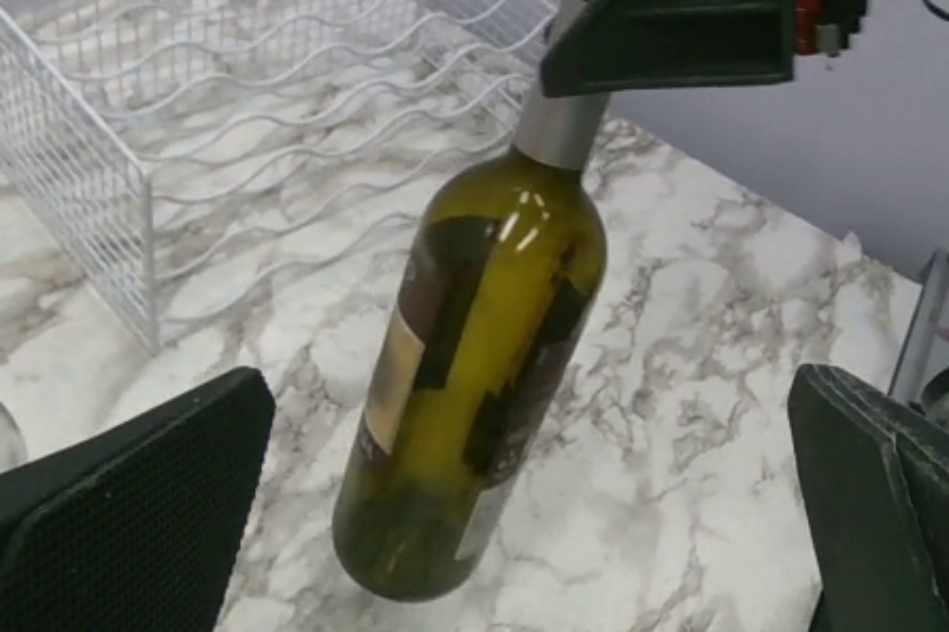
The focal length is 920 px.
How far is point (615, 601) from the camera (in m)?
0.528
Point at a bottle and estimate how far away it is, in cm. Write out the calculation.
Location: (509, 239)
Edge pixels: (393, 314), (565, 369)
Apparent size = √((565 − 393)² + (369 − 314)²) = 181 px
Actual size ≈ 6.7 cm
Depth = focal length × actual size / apparent size = 920 × 6.7 / 181 = 34.1 cm
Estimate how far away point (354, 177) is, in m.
0.710
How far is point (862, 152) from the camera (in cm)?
83.5
